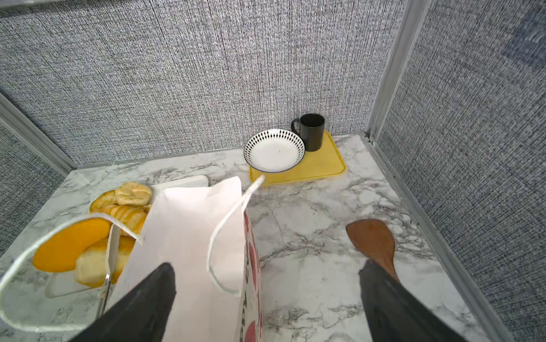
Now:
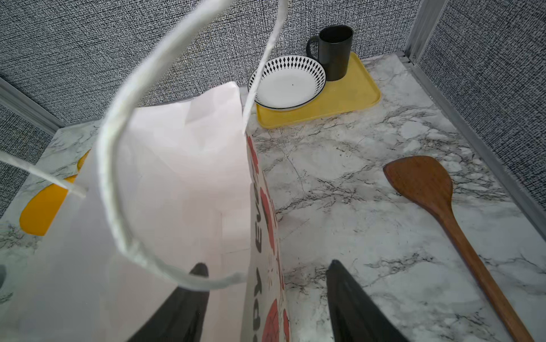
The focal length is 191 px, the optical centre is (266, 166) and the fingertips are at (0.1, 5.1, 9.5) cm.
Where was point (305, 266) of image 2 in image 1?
[281, 309]
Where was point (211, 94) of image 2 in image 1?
[223, 183]
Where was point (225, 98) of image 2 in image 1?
[233, 187]
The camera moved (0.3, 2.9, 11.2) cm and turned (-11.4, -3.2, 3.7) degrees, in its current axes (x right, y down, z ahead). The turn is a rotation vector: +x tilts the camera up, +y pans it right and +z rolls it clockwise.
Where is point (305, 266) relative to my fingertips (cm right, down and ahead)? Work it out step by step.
In image 1: (281, 309)
Lens distortion: small, but non-square pixels can throw off triangulation
Depth by eye ≈ 32.5 cm
Right of the camera ≈ 6.7 cm
Down from the camera ≈ 16.0 cm
Offset = (right, down, depth) − fingertips = (6.7, 16.0, 32.5) − (0.1, 5.1, 9.5) = (6.6, 10.9, 23.0) cm
Would closing now pinch that exact spot? no
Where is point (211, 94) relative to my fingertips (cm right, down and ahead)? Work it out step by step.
In image 1: (223, 183)
Lens distortion: small, but non-square pixels can throw off triangulation
Depth by eye ≈ 15.8 cm
Right of the camera ≈ -4.5 cm
Down from the camera ≈ -5.5 cm
Offset = (right, down, depth) − fingertips = (-4.5, -5.5, 15.8) − (0.1, 5.1, 9.5) = (-4.6, -10.6, 6.3) cm
Would closing now pinch that exact spot? no
